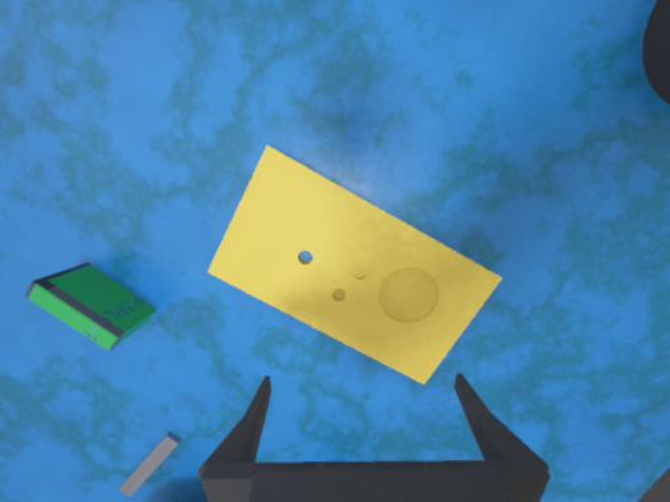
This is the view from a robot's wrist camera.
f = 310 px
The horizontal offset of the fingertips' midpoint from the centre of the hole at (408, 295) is 3.9 cm.
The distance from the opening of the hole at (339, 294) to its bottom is 0.4 cm.
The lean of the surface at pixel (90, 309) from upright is 0 deg.
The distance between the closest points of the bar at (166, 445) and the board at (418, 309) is 15.5 cm.
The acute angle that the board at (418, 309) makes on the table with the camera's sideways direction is 29 deg.
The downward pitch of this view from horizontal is 76 deg.
